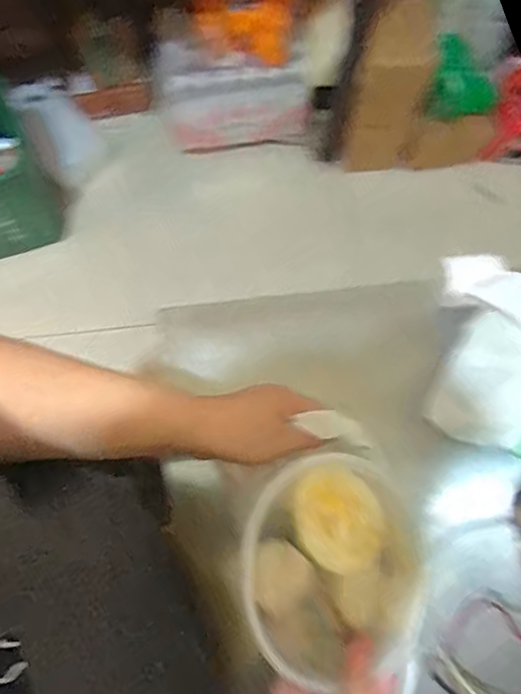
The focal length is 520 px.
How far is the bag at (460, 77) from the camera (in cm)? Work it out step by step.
Edge pixels: (451, 32), (451, 121)
Actual span ≈ 21.0 cm
Span in the image = 121 − 32 = 89 px
Depth = focal length × actual span / span in the image = 520 × 21.0 / 89 = 122.7 cm
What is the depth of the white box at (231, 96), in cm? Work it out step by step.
Edge pixels: (157, 93), (309, 93)
Actual span ≈ 37.5 cm
Span in the image = 309 − 157 = 152 px
Depth = focal length × actual span / span in the image = 520 × 37.5 / 152 = 128.3 cm
